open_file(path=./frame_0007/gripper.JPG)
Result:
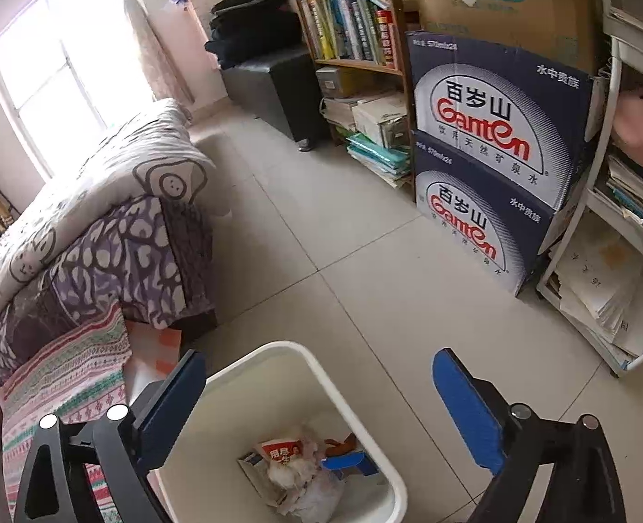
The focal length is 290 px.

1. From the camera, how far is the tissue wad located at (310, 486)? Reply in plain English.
Estimated at 33.2 centimeters.
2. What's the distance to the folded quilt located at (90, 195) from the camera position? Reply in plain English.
I'd say 39.8 centimeters.
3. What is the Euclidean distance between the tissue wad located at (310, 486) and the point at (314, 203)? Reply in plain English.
~74.2 centimeters
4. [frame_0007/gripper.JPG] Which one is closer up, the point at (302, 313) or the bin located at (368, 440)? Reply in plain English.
It looks like the bin located at (368, 440) is nearer.
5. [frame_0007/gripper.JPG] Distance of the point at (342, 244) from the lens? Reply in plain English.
The camera is 72.7 centimeters from the point at (342, 244).
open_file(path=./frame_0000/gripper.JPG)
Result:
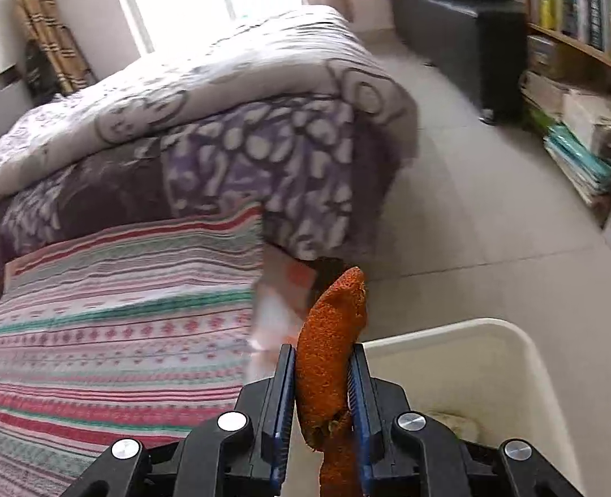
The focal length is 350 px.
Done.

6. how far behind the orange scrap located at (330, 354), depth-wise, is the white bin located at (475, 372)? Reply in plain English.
Roughly 17.7 centimeters farther from the camera.
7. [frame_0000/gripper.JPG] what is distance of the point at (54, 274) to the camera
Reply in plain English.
The camera is 48.2 centimeters from the point at (54, 274).
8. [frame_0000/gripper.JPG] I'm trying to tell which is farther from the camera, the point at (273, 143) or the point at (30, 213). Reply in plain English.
It would be the point at (30, 213).
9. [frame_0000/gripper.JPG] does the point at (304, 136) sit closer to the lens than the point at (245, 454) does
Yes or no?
No
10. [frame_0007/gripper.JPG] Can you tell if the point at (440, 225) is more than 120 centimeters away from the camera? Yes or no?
No
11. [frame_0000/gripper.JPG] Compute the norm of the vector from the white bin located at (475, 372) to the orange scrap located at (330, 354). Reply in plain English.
I get 24.6 centimeters.
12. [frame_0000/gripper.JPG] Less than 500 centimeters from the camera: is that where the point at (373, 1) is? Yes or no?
Yes
